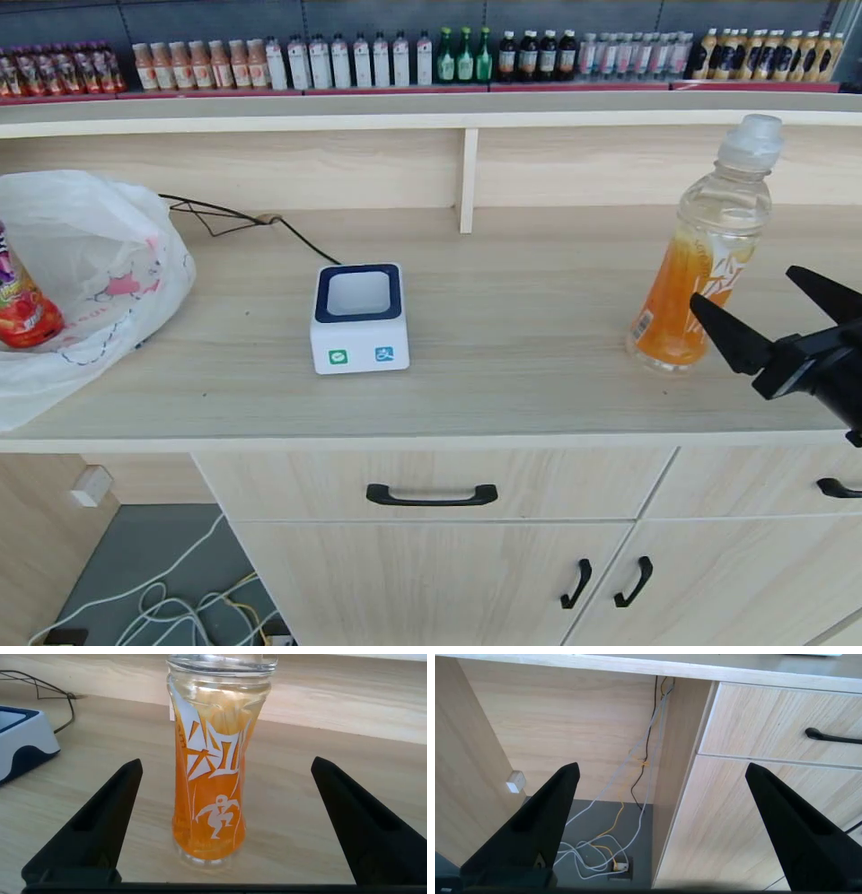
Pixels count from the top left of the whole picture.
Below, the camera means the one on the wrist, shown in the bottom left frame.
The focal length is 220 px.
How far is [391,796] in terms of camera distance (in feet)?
0.95

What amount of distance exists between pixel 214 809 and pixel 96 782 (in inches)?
8.17

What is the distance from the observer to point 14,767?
28.0cm

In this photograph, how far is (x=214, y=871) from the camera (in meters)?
0.19

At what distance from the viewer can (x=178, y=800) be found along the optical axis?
169mm

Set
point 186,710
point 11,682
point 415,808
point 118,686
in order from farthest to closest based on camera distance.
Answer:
point 11,682 → point 118,686 → point 415,808 → point 186,710

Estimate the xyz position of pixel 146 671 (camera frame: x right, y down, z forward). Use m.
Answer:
(-0.169, -0.263, 0.554)

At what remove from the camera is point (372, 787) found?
1.004 ft

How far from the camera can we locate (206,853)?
0.576ft

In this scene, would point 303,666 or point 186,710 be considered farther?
point 303,666

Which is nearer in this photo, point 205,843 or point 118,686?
point 205,843

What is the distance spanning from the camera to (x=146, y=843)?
0.21 metres

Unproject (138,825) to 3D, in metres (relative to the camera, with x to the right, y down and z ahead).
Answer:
(-0.080, 0.054, 0.233)

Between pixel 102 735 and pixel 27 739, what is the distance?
0.431 feet

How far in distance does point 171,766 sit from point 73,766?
0.14m

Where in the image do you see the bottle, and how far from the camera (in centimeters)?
[217, 787], 14.2 centimeters

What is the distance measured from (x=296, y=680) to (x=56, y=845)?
49.1 centimetres

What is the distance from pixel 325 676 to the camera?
42.7cm
